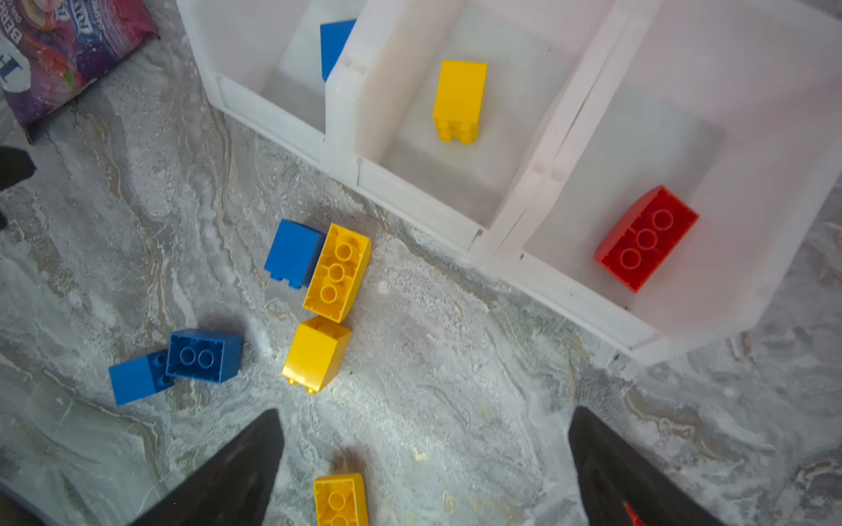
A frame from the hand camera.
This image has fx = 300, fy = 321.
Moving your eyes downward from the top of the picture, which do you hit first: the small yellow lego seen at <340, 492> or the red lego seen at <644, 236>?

the red lego

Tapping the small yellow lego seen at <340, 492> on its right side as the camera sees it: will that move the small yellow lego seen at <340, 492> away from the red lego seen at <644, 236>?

yes

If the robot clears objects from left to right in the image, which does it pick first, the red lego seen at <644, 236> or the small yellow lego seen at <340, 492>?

the small yellow lego

